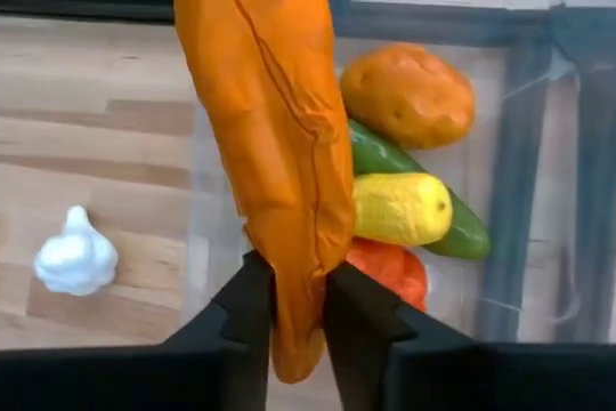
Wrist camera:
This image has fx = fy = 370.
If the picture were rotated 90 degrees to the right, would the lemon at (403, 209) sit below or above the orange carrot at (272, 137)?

Below

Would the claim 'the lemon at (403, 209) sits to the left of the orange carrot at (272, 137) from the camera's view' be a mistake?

Yes

